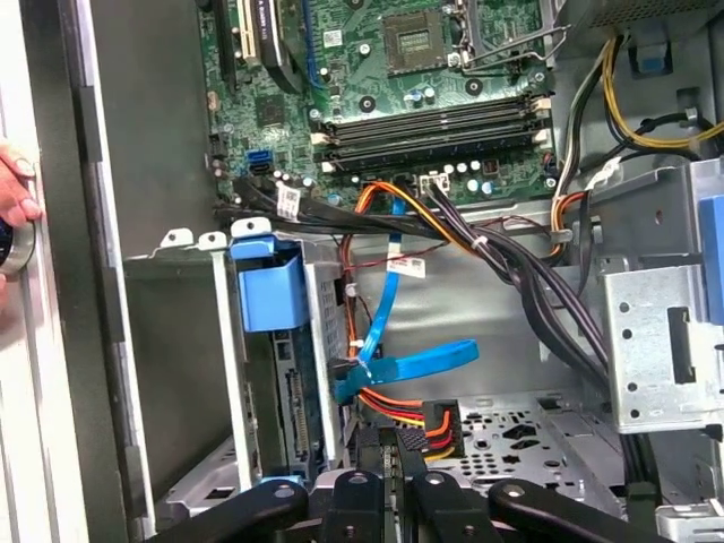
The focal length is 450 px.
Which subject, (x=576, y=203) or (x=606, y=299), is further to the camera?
(x=576, y=203)

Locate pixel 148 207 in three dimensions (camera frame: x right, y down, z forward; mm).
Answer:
(-113, -37, 241)

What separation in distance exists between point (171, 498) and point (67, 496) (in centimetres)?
26.4

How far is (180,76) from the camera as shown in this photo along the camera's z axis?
301mm

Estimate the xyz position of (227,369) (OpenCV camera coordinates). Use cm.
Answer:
(-5.7, 4.1, 19.6)

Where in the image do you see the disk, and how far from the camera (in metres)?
[296, 408], 0.195 metres

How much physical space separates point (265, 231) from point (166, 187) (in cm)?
11.2

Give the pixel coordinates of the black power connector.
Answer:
[431,425]

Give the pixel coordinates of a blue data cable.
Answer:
(396, 364)

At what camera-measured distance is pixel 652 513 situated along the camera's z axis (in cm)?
16.2

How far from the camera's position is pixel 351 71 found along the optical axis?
32.4cm

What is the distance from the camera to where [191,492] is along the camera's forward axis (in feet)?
0.684

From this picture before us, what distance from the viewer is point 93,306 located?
0.183 meters

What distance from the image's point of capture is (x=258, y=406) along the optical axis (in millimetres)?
198

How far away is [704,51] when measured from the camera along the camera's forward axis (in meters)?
0.299

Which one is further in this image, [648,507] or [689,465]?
[689,465]

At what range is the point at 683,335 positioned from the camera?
16.4cm

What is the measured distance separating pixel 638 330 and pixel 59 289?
23.0 cm

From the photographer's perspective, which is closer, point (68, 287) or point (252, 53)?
point (68, 287)

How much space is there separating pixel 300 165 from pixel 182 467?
0.695ft
